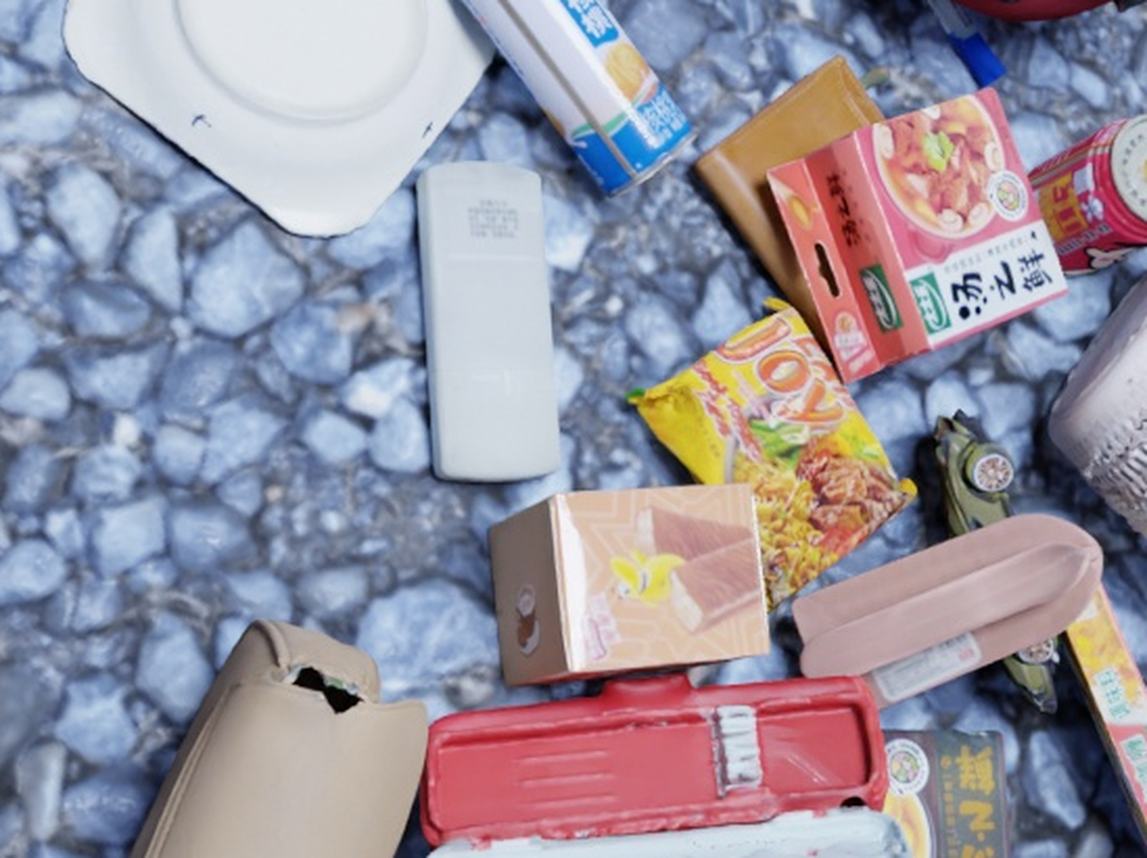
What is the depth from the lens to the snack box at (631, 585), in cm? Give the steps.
Edges: (493, 585), (765, 585)
Real size parallel to the image plane ~ 12.1 cm
Apparent size = 765 - 493 = 272 px
Focal length ~ 1920 px
Depth = focal length * real size / apparent size = 1920 * 12.1 / 272 = 85.4 cm
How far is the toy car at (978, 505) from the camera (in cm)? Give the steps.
Edges: (964, 412), (1034, 707)
Real size parallel to the image plane ~ 15.1 cm
Apparent size = sqrt((1034 - 964)**2 + (707 - 412)**2) = 303 px
Depth = focal length * real size / apparent size = 1920 * 15.1 / 303 = 95.7 cm
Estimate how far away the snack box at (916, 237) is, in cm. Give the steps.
Edges: (790, 279), (1029, 184)
Real size parallel to the image plane ~ 12.7 cm
Apparent size = sqrt((1029 - 790)**2 + (279 - 184)**2) = 257 px
Depth = focal length * real size / apparent size = 1920 * 12.7 / 257 = 94.9 cm
